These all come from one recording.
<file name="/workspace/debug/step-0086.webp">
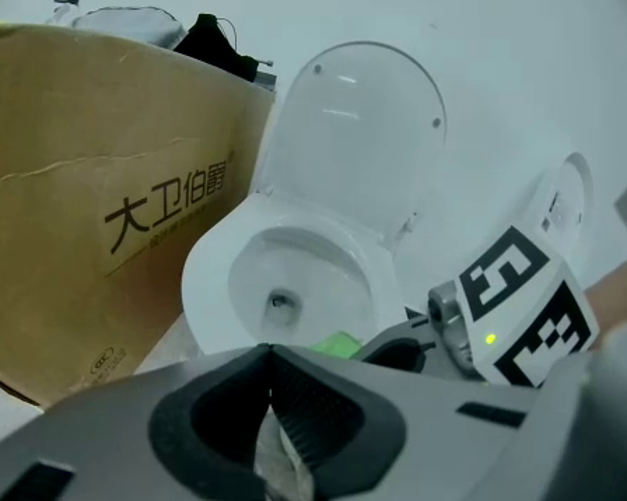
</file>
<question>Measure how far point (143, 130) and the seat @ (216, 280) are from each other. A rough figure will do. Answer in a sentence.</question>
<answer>Measured in 3D, the distance from point (143, 130) to the seat @ (216, 280) is 22 cm.</answer>
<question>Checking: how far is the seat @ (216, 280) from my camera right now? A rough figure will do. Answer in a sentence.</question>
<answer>The distance between the lens and the seat @ (216, 280) is 25 cm.</answer>
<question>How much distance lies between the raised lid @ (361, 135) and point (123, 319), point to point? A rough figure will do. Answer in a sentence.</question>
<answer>The distance from the raised lid @ (361, 135) to point (123, 319) is 60 cm.</answer>
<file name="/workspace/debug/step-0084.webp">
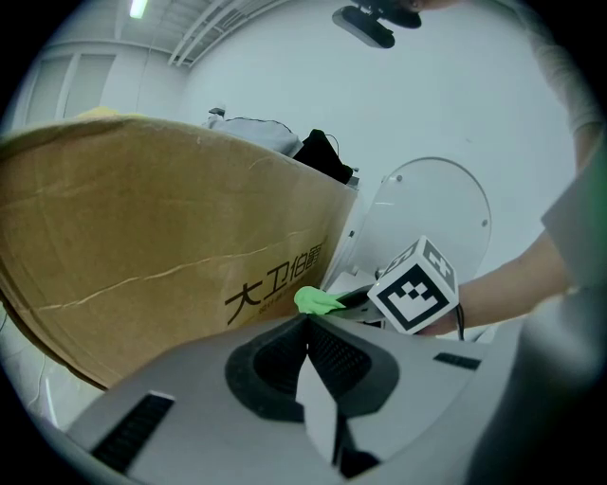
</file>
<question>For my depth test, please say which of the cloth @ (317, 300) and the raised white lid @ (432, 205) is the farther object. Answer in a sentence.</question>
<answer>Of the cloth @ (317, 300) and the raised white lid @ (432, 205), the camera is farther from the raised white lid.</answer>
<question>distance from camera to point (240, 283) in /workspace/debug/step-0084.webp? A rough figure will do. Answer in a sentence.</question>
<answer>The range from the camera to point (240, 283) in /workspace/debug/step-0084.webp is 20 cm.</answer>
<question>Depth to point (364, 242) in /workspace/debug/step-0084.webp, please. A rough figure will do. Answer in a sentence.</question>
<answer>The camera sees point (364, 242) in /workspace/debug/step-0084.webp at a depth of 40 cm.</answer>
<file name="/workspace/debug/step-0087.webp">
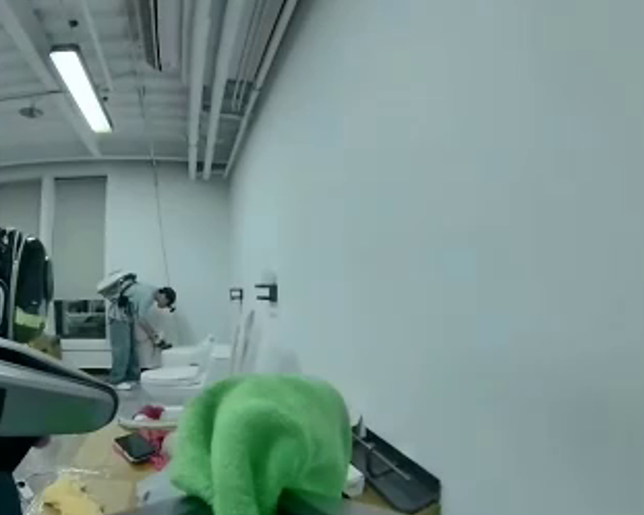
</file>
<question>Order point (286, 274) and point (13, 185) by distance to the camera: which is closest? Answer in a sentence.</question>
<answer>Between point (13, 185) and point (286, 274), the nearer to the camera turns out to be point (286, 274).</answer>
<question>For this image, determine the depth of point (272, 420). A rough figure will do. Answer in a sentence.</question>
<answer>From the look of it, point (272, 420) is 9 cm from the camera.</answer>
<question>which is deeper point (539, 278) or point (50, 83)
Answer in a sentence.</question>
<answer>Seen from the camera, of point (539, 278) and point (50, 83) the further one is point (50, 83).</answer>
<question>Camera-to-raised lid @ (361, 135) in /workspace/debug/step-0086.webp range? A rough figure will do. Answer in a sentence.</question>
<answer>The estimated depth of the raised lid @ (361, 135) in /workspace/debug/step-0086.webp from the camera is 42 cm.</answer>
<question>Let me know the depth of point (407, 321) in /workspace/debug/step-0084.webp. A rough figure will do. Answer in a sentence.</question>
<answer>The distance between the camera and point (407, 321) in /workspace/debug/step-0084.webp comes out to 11 cm.</answer>
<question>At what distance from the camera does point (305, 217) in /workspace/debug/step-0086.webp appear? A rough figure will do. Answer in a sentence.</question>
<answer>The distance between the camera and point (305, 217) in /workspace/debug/step-0086.webp comes out to 46 cm.</answer>
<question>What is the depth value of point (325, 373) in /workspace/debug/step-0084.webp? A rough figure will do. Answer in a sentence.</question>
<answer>Point (325, 373) in /workspace/debug/step-0084.webp sits 7 cm from the camera.</answer>
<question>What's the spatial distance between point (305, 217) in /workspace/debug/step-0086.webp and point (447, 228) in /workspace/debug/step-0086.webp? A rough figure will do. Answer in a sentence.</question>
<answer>The distance separating point (305, 217) in /workspace/debug/step-0086.webp and point (447, 228) in /workspace/debug/step-0086.webp is roughly 62 cm.</answer>
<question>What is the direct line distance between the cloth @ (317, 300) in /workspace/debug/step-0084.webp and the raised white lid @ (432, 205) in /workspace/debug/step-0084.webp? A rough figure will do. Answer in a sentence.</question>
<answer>The segment joining the cloth @ (317, 300) in /workspace/debug/step-0084.webp and the raised white lid @ (432, 205) in /workspace/debug/step-0084.webp has a length of 38 cm.</answer>
